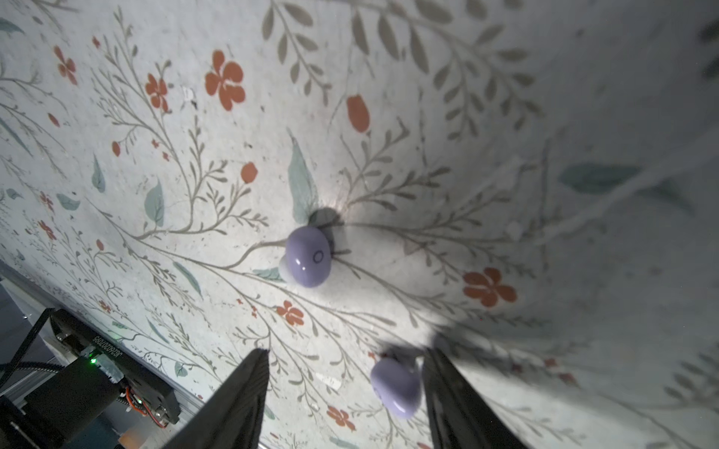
Query: Along the viewing direction, how far away is the point at 363,149, in millimetres? Reply in plain English.
Result: It's 75 millimetres away.
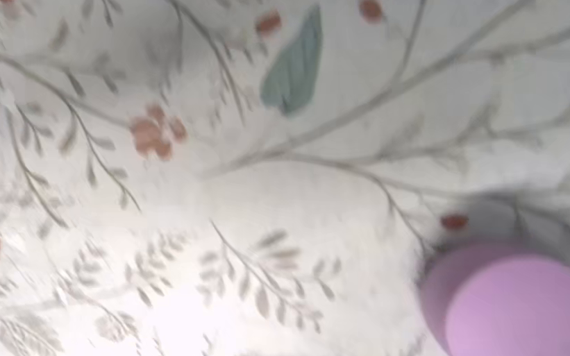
Query: Along the viewing direction, how far away is the point at 148,234, in millimetres? Reply in plain English.
Result: It's 171 millimetres away.
